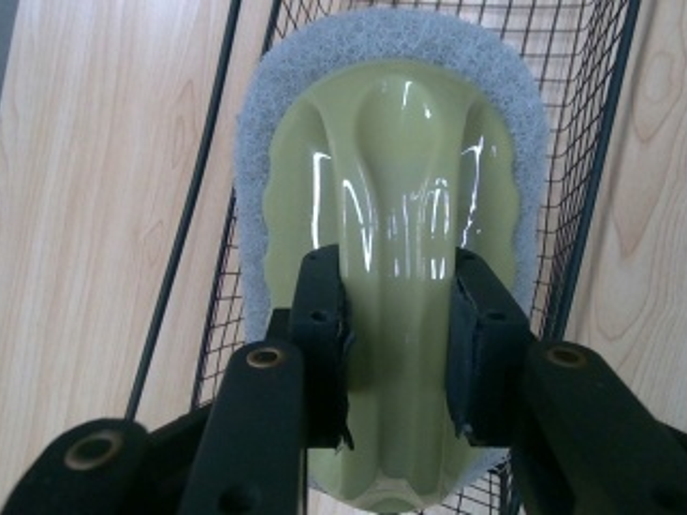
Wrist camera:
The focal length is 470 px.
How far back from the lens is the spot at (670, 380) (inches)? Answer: around 8.6 in
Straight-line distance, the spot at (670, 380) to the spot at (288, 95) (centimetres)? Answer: around 22.1 cm
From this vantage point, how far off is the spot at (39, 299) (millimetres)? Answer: around 355 mm
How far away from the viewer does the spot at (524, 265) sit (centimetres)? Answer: around 13.0 cm
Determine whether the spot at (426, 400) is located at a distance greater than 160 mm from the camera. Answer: no
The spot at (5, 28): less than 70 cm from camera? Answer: no
